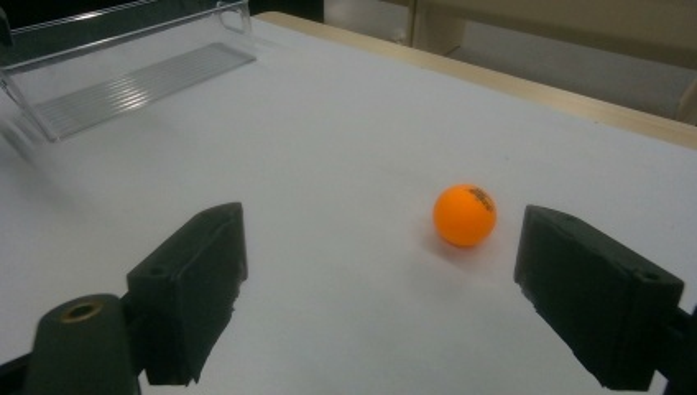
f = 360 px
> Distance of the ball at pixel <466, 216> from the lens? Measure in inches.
8.7 in
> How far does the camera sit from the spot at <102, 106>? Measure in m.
0.365 m
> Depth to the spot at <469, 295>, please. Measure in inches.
8.6 in
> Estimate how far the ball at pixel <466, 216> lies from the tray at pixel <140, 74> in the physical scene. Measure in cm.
36.0 cm
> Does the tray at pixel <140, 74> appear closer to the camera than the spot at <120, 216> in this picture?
nope
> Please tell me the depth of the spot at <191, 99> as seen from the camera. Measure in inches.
15.6 in
